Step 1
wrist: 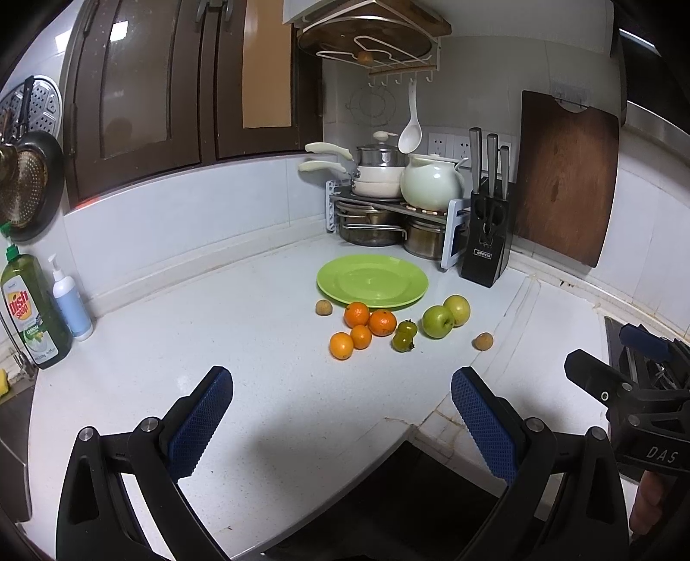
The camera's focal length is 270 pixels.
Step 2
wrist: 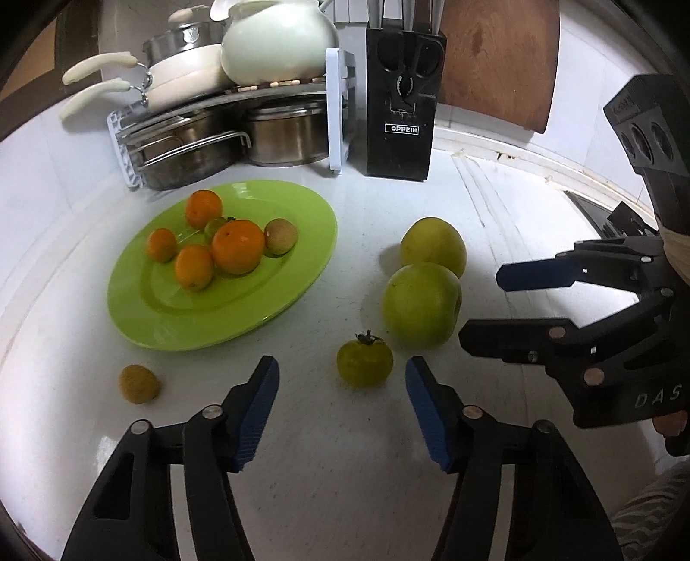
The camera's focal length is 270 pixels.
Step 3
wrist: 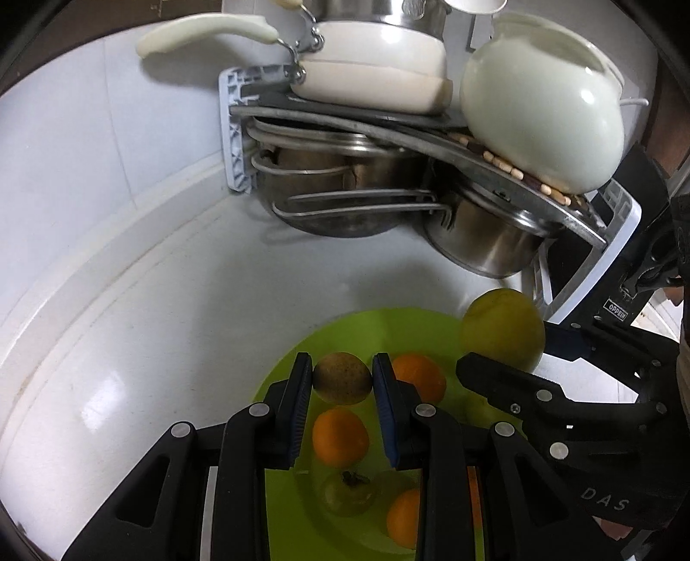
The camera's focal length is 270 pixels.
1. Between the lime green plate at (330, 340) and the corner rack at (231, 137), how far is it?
24.8cm.
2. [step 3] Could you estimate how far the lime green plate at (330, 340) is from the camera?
17.8cm.
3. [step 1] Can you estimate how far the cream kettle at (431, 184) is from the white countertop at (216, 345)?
52.6cm.
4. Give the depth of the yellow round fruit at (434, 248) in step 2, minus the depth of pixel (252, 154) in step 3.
-11.2cm.
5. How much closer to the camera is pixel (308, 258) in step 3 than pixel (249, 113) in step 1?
32.5cm.
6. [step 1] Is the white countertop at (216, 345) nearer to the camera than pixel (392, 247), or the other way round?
The white countertop at (216, 345).
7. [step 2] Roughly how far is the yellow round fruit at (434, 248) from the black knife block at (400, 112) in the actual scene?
21.3cm.
